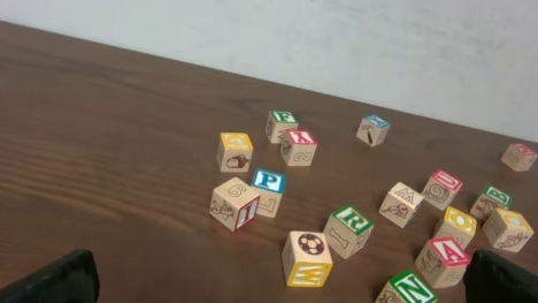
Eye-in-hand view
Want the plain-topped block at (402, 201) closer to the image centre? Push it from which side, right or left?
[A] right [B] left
A
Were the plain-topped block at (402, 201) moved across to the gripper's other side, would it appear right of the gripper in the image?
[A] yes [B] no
B
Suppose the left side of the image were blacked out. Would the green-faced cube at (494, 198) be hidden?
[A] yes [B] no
B
